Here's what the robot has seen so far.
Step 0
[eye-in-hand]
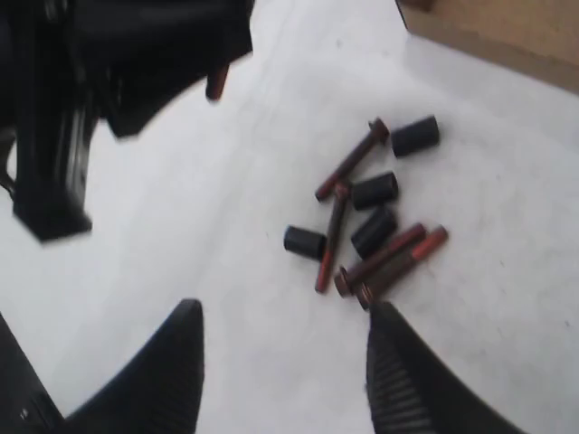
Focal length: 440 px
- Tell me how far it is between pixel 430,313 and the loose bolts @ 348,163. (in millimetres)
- 123 millimetres
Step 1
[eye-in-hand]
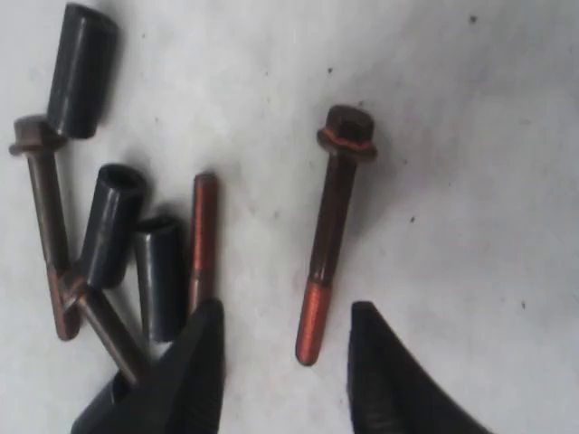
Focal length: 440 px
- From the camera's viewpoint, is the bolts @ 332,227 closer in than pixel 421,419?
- No
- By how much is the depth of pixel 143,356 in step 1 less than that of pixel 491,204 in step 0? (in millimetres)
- 118 millimetres
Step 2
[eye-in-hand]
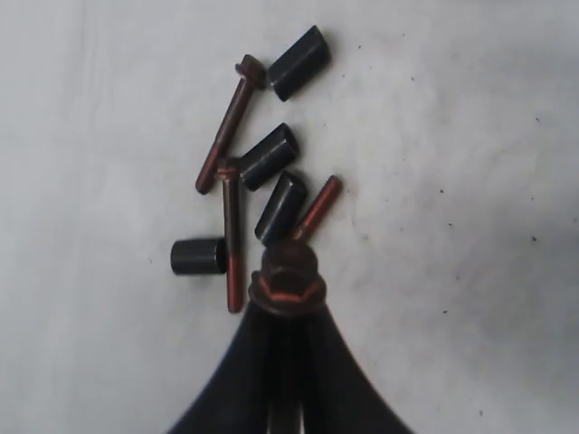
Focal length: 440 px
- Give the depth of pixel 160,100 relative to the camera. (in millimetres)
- 256 millimetres
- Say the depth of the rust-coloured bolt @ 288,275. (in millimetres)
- 97 millimetres
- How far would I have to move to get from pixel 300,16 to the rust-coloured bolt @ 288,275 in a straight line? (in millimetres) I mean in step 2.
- 165 millimetres
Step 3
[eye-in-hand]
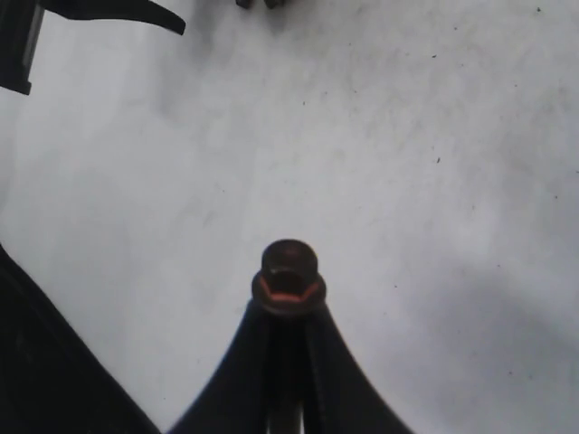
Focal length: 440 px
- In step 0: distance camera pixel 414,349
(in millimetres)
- 96 millimetres
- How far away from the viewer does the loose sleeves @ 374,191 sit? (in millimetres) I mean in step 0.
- 321 millimetres
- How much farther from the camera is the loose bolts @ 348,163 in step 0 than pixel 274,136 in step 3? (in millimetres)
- 96 millimetres
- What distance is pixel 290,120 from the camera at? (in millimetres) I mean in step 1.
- 137 millimetres
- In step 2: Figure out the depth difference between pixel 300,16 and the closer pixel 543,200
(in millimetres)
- 32 millimetres
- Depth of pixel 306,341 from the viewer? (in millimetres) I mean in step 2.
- 98 millimetres
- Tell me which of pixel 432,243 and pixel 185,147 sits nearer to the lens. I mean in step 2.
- Pixel 432,243
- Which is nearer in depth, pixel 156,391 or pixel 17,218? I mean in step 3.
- Pixel 156,391
